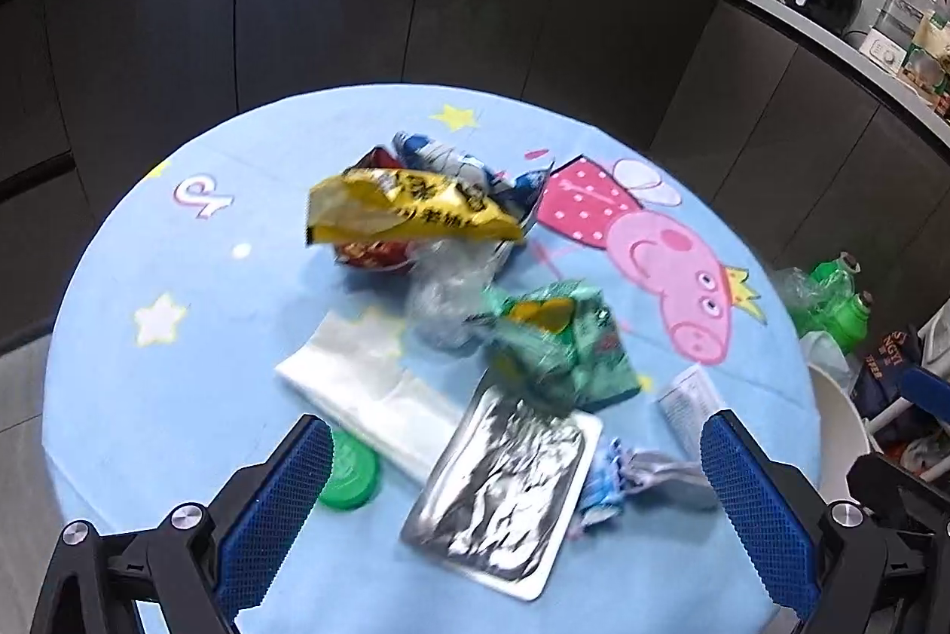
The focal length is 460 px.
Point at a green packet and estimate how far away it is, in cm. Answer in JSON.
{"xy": [533, 336], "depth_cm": 20.1}
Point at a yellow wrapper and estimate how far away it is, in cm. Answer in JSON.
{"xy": [362, 203], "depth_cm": 21.2}
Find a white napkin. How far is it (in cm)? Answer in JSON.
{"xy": [349, 374], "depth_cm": 21.7}
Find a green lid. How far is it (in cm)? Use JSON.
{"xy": [349, 486], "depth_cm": 18.4}
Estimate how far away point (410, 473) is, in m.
0.200
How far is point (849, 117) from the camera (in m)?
1.003
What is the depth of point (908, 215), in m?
0.946
